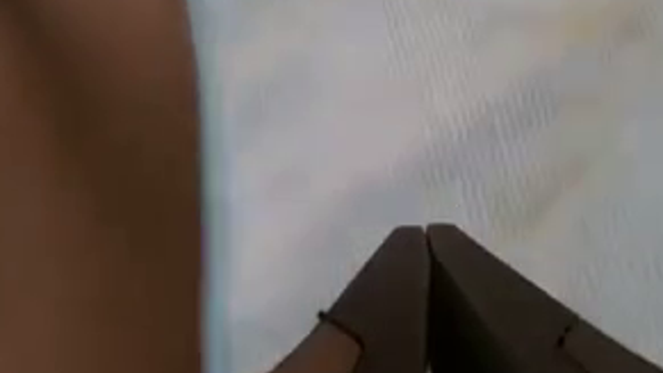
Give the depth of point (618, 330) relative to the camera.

142 mm.

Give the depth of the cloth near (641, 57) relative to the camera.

170 mm.

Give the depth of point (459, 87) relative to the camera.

185 mm.

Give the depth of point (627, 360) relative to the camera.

67 mm.

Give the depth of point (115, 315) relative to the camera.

187 mm.

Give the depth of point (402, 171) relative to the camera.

178 mm.

